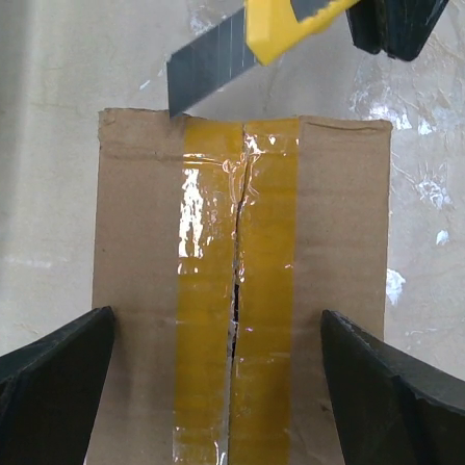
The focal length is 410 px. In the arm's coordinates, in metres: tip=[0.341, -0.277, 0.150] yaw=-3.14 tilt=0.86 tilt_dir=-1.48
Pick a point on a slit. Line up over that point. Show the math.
Slit: at (234, 302)
Where the gripper would land: (216, 319)
Offset right in the image ≈ 0.007 m
Offset up in the image ≈ 0.006 m
Image right, in the arm's axes = (cos(yaw), sin(yaw)) = (cos(-3.14), sin(-3.14)) = (-1.000, -0.002)
Image up, in the arm's axes = (-sin(yaw), cos(yaw)) = (0.002, -1.000)
Move = offset right × image right + offset up × image up = 0.007 × (-1.000, -0.002) + 0.006 × (0.002, -1.000) = (-0.007, -0.006) m
Target = tip + move = (0.341, -0.277) + (-0.007, -0.006) = (0.334, -0.283) m
Length of the move = √((-0.007)² + (-0.006)²) = 0.009 m
Lined up to begin with (within 0.02 m)? 0.009 < 0.02, so yes
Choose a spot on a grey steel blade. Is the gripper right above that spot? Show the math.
Grey steel blade: at (206, 73)
Where the gripper would land: (216, 319)
Offset right in the image ≈ -0.002 m
Offset up in the image ≈ 0.085 m
Image right, in the arm's axes = (cos(yaw), sin(yaw)) = (cos(-3.14), sin(-3.14)) = (-1.000, -0.002)
Image up, in the arm's axes = (-sin(yaw), cos(yaw)) = (0.002, -1.000)
Move = offset right × image right + offset up × image up = -0.002 × (-1.000, -0.002) + 0.085 × (0.002, -1.000) = (0.002, -0.085) m
Target = tip + move = (0.341, -0.277) + (0.002, -0.085) = (0.343, -0.362) m
Length of the move = √(0.002² + (-0.085)²) = 0.085 m
Lined up (within 0.02 m)? 0.085 ≥ 0.02, so no
